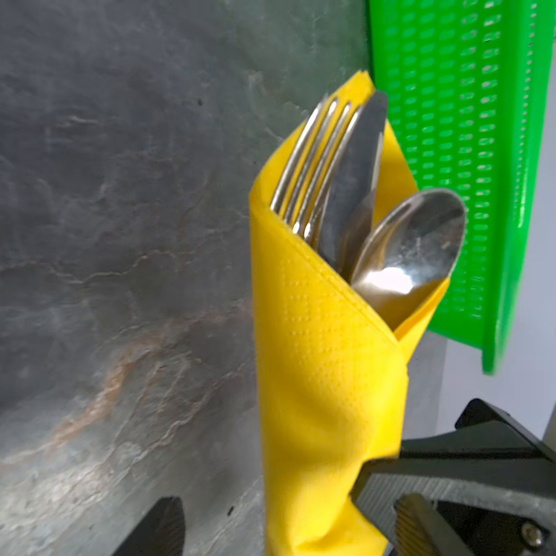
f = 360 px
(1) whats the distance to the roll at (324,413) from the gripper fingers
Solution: 2.8 cm
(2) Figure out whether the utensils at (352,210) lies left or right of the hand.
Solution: right
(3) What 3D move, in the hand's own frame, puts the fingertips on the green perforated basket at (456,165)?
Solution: right by 11.9 cm / up by 6.3 cm / forward by 19.2 cm
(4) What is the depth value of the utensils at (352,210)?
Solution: 10.0 cm
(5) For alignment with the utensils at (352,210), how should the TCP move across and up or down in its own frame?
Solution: right by 2.0 cm / up by 6.7 cm
